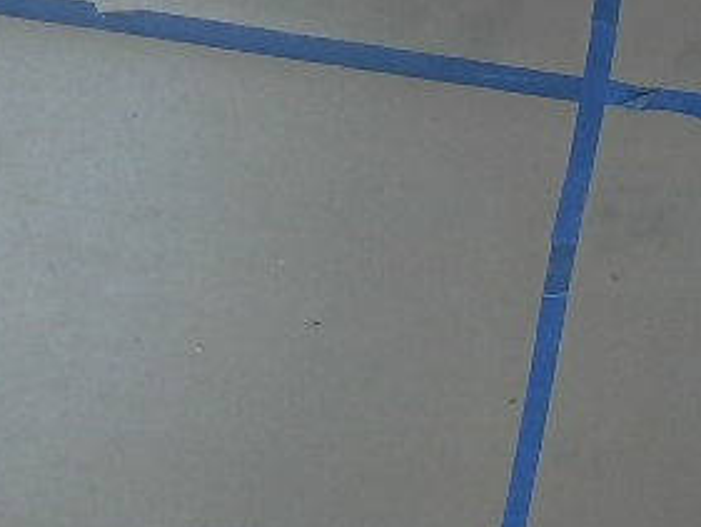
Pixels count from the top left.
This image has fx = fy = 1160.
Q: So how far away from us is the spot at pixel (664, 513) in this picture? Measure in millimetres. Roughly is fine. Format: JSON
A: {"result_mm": 501}
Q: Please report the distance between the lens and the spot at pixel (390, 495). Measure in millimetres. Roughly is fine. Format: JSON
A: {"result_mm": 508}
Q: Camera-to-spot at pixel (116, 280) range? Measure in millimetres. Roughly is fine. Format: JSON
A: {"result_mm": 487}
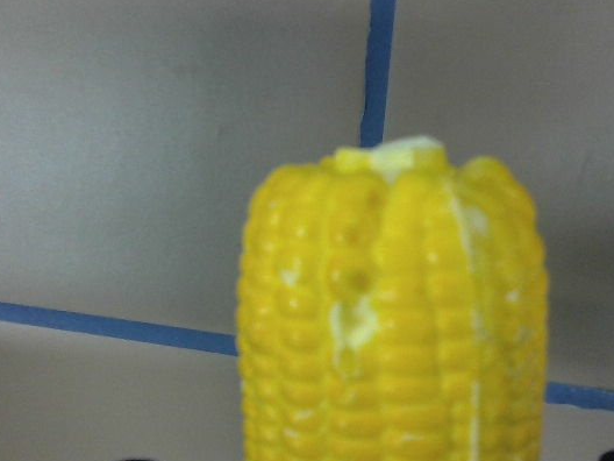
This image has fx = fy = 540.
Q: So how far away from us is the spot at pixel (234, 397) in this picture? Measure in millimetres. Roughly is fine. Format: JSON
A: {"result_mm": 256}
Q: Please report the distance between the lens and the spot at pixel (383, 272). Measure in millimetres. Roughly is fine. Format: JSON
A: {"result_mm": 88}
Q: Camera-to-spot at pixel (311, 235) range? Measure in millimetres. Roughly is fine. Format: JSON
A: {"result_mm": 91}
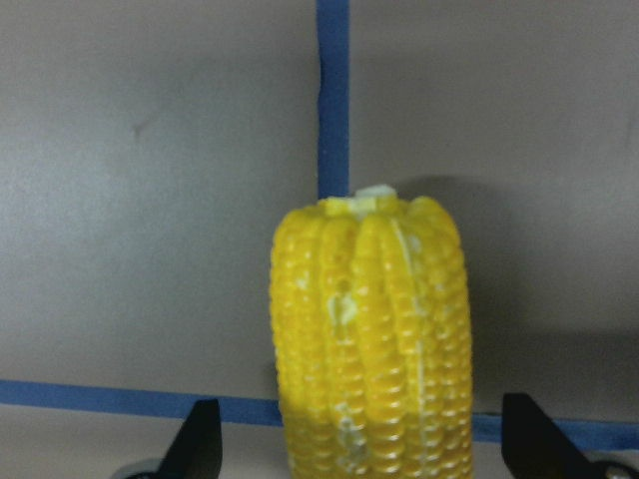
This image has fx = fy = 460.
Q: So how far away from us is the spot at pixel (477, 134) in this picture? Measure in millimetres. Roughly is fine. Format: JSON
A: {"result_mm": 140}
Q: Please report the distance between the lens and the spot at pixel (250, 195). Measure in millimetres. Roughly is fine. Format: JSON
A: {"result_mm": 152}
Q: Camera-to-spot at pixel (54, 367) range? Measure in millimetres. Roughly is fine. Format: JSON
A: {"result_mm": 173}
